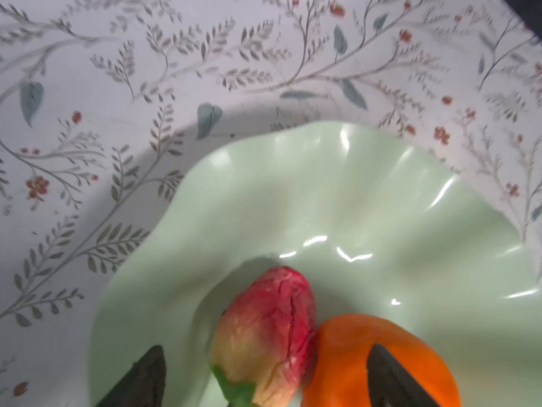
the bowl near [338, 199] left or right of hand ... Right
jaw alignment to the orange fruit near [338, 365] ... Right: 3.4 cm, down: 2.7 cm
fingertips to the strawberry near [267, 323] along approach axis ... 3.1 cm
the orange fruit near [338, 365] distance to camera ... 12.2 cm
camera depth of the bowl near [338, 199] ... 17.3 cm
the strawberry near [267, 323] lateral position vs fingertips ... Right: 0.2 cm
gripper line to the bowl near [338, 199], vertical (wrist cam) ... Up: 1.3 cm
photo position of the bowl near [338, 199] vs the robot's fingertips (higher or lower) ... Higher
